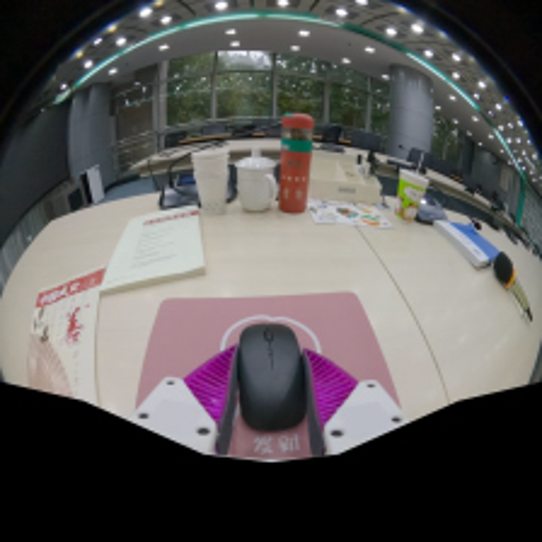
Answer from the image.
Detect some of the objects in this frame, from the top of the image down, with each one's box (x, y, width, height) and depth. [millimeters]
1. red bottle: [278, 114, 37, 99]; 348 mm
2. white paper cup: [191, 148, 39, 67]; 378 mm
3. white ceramic mug: [237, 150, 41, 63]; 395 mm
4. beige cardboard box: [310, 152, 72, 54]; 549 mm
5. green and white cup: [394, 169, 34, 54]; 418 mm
6. colorful sticker sheet: [307, 198, 85, 29]; 481 mm
7. white paper notepad: [102, 206, 104, 87]; 337 mm
8. pink mouse pad: [138, 293, 261, 167]; 219 mm

